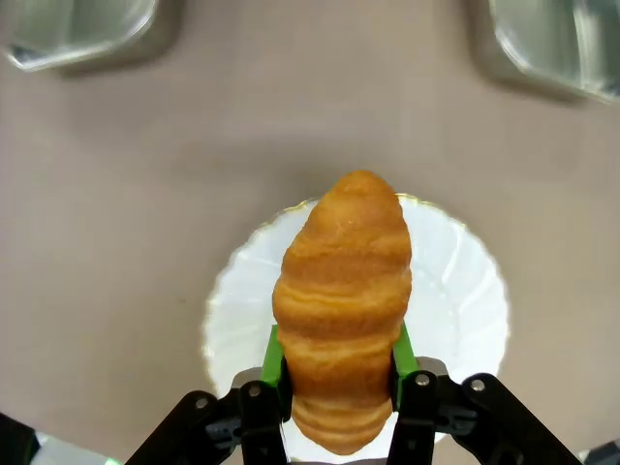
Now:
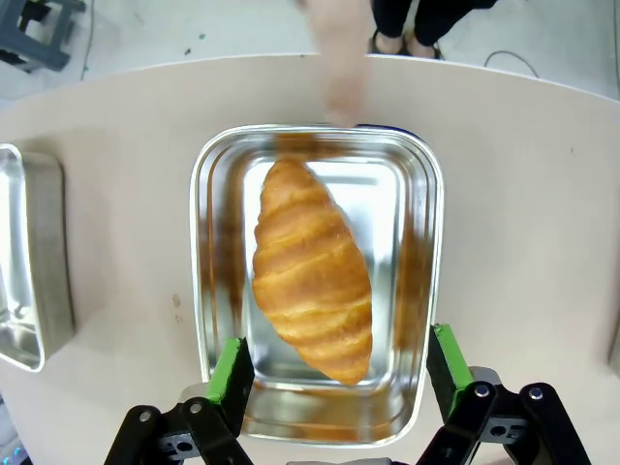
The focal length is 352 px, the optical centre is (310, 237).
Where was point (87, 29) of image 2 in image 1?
out of view
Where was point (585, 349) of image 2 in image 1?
[426, 36]
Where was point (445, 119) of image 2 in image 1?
out of view
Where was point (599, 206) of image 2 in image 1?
out of view
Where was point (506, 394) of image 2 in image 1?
on the gripper
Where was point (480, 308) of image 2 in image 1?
out of view
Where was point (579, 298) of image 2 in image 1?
out of view
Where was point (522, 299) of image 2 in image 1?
out of view
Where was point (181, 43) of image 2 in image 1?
out of view
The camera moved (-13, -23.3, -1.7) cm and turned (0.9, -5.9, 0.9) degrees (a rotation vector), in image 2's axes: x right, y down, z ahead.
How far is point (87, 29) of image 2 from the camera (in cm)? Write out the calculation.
In image 1: out of view, so can't triangulate
Depth ≈ 110.2 cm
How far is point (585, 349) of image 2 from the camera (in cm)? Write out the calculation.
In image 1: (426, 36)
Lens distortion: too large to triangulate
Depth ≈ 21.9 cm
